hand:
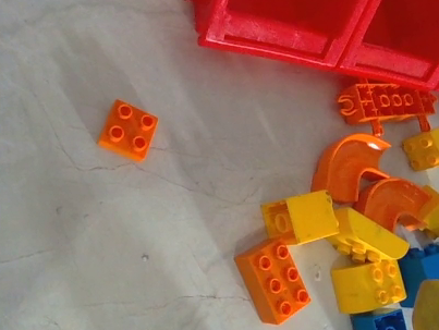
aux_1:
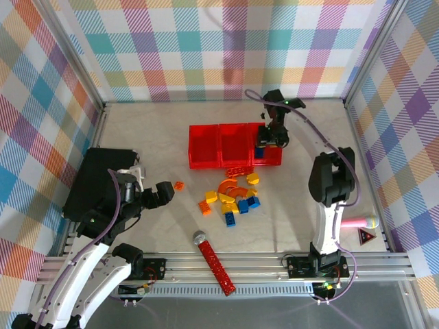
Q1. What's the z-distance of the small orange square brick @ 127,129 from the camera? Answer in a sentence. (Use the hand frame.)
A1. The depth is 0.271 metres.

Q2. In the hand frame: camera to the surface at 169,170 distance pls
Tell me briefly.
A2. About 0.290 metres from the camera.

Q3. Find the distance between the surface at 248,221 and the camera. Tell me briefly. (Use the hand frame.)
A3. Roughly 0.311 metres from the viewpoint.

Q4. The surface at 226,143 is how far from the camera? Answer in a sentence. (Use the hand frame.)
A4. It's 0.317 metres away.

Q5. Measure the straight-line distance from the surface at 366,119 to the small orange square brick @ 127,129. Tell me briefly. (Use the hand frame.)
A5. About 0.206 metres apart.

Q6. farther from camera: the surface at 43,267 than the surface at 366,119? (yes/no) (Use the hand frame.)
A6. no

